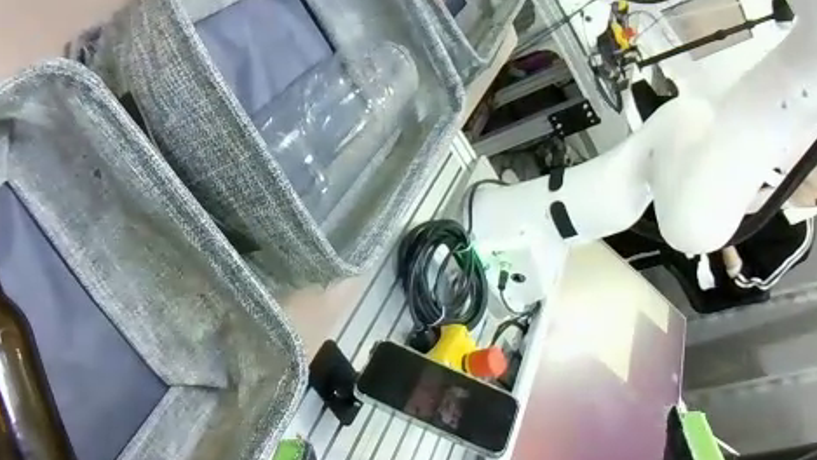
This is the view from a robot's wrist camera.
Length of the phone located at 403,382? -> 6.2 inches
